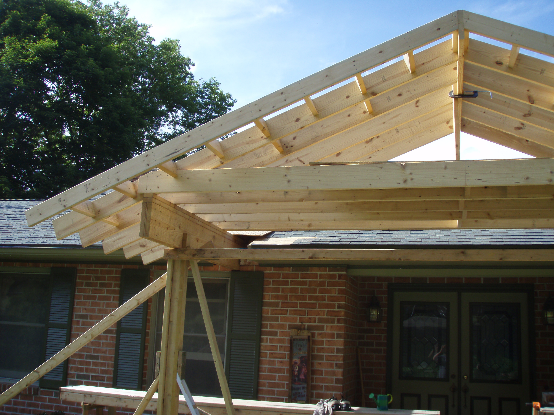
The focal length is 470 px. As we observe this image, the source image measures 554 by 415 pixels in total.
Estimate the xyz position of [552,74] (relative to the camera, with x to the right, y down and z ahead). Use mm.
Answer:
(2236, -1076, 3805)

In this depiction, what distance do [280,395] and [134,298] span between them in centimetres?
268

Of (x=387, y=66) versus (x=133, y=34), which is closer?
(x=387, y=66)

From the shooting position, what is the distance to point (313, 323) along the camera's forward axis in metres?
6.34

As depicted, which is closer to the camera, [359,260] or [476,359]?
[359,260]

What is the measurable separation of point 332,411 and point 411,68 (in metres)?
3.45

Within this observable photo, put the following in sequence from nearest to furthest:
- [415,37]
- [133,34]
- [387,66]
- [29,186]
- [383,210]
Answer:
[415,37] < [387,66] < [383,210] < [29,186] < [133,34]

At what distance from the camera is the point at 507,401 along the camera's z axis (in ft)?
22.5

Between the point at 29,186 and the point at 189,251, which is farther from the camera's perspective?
the point at 29,186

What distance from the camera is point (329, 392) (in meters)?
6.10

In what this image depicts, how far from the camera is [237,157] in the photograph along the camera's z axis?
4.20 m

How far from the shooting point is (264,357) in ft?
21.0

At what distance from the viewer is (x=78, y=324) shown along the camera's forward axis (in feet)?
23.5

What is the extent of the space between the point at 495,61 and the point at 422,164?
130cm

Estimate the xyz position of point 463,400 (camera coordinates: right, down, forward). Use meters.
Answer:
(2.77, 2.88, 6.98)

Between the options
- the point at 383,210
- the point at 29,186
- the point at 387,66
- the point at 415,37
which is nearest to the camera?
the point at 415,37

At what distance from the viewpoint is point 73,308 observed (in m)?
7.21

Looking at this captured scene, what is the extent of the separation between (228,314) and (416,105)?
383 centimetres

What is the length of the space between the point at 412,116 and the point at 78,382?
601 cm

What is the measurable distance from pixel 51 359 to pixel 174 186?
2465mm

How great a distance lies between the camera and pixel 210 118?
91.1 ft

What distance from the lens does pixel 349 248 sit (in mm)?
6145

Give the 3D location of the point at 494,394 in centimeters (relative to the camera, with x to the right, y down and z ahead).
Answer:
(321, 276, 692)
